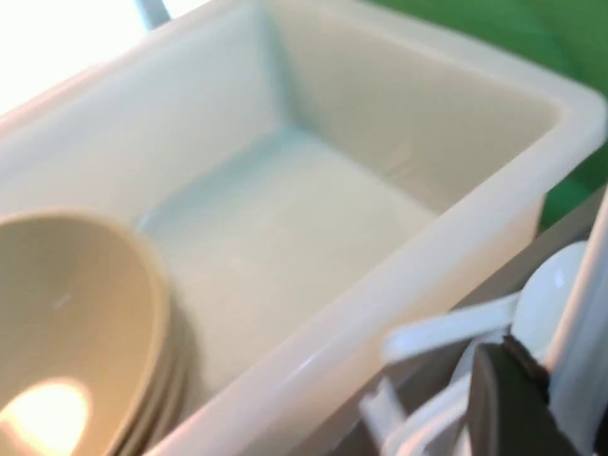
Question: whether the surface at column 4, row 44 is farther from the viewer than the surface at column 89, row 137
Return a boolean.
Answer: True

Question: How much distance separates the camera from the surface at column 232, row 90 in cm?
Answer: About 45 centimetres.

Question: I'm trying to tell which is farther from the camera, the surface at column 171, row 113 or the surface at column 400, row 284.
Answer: It would be the surface at column 171, row 113.

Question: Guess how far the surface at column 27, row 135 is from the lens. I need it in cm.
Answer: The depth is 39 centimetres.

